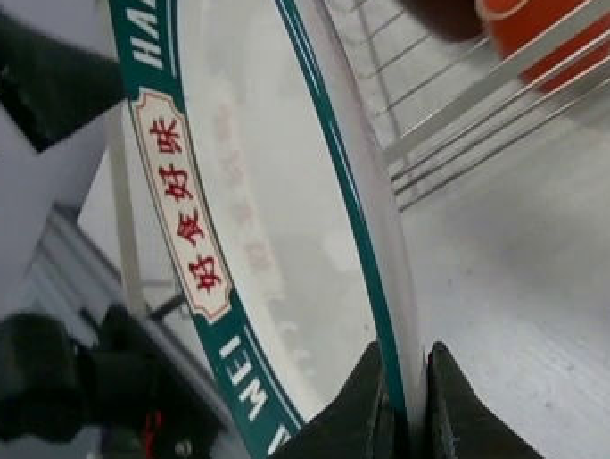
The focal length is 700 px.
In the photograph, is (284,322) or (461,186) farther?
(461,186)

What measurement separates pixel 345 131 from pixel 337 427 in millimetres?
43

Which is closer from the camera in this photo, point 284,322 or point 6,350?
point 284,322

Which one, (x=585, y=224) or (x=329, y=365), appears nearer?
(x=329, y=365)

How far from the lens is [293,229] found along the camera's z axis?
232 mm

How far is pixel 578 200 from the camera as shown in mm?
377

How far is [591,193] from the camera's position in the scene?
37.2cm

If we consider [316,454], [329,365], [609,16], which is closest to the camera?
[316,454]

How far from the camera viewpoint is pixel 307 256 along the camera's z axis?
0.227 meters

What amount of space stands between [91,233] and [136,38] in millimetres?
580

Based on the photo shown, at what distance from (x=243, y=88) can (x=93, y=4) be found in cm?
60.6

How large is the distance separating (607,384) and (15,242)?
2.265 ft

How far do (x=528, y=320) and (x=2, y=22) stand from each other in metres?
0.303

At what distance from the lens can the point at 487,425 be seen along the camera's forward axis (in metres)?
0.092

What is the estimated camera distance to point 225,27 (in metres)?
0.219

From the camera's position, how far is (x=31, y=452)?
0.795 m

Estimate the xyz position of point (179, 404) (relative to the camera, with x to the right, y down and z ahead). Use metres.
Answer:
(-0.102, 0.145, 0.599)

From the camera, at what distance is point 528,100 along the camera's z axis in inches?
16.23

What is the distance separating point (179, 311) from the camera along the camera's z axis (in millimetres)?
638

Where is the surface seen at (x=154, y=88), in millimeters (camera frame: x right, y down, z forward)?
(-51, -48, 254)

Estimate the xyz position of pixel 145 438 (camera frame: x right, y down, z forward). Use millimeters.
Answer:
(-134, 178, 621)

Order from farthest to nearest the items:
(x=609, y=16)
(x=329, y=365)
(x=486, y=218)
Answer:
1. (x=486, y=218)
2. (x=609, y=16)
3. (x=329, y=365)

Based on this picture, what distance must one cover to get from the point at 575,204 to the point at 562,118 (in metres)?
0.053
